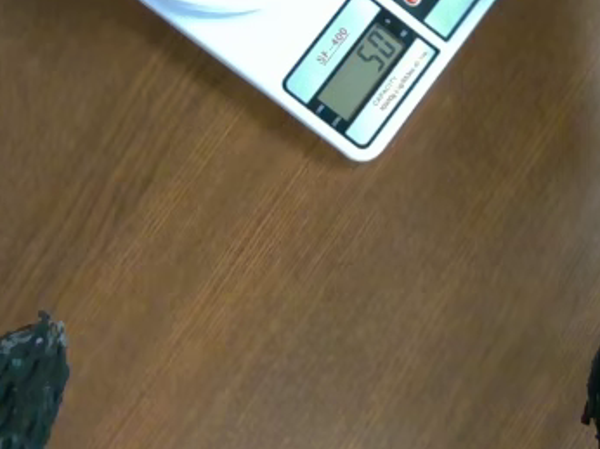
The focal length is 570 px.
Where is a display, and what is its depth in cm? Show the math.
Pixel: (368, 63)
Opposite edges: (333, 108), (391, 33)
Apparent size = sqrt((391 - 333)**2 + (108 - 33)**2) = 95 px
Actual size ~ 5.1 cm
Depth = focal length * actual size / apparent size = 570 * 5.1 / 95 = 30.6 cm
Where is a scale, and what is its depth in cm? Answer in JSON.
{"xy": [339, 19], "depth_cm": 29.5}
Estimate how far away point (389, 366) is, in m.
0.293
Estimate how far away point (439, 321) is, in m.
0.296
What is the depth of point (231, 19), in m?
0.292
